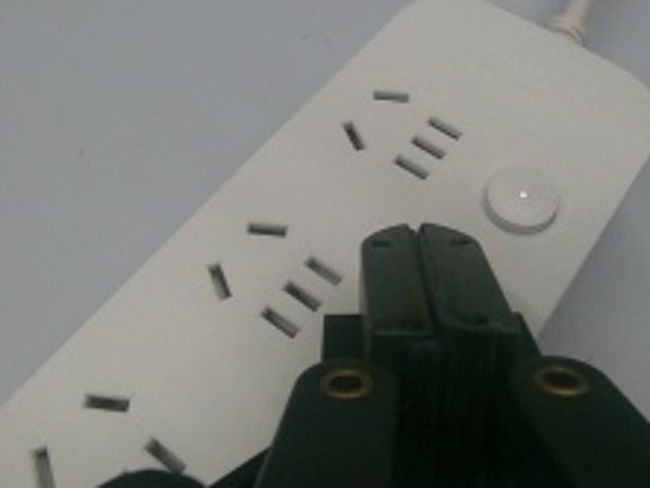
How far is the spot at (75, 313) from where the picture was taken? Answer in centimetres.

Roughly 15.1 cm.

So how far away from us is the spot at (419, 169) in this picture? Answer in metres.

The camera is 0.130 m from the spot at (419, 169).

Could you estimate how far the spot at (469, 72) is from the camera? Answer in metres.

Around 0.142 m.

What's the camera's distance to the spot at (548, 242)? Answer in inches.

4.8 in, roughly.

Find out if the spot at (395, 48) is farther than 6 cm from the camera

Yes

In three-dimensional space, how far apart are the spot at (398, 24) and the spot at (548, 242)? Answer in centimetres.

Just about 6.4 cm.

